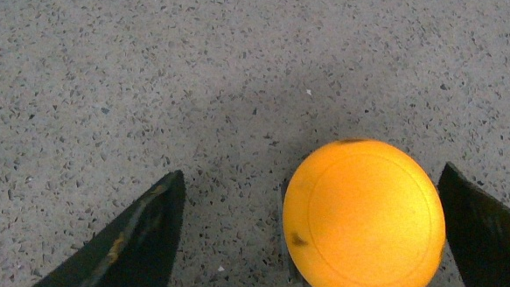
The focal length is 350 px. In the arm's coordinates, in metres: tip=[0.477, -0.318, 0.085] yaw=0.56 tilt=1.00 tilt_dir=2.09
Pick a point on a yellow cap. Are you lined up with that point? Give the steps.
Yellow cap: at (363, 221)
Where the gripper would land if lowered vertically: (303, 179)
Error right in the picture ~ 0.008 m
Error up in the picture ~ -0.015 m
Picture right, in the arm's axes = (cos(yaw), sin(yaw)) = (cos(0.56), sin(0.56)) = (0.847, 0.531)
Picture up, in the arm's axes = (-sin(yaw), cos(yaw)) = (-0.531, 0.847)
Move = error right * picture right + error up * picture up = 0.008 * (0.847, 0.531) + (-0.015) * (-0.531, 0.847) = (0.015, -0.008) m
Target = tip + move = (0.477, -0.318) + (0.015, -0.008) = (0.492, -0.326) m
Distance to move = sqrt(0.015**2 + (-0.008)**2) = 0.017 m
Lined up (within 0.02 m)? 0.017 < 0.02, so yes
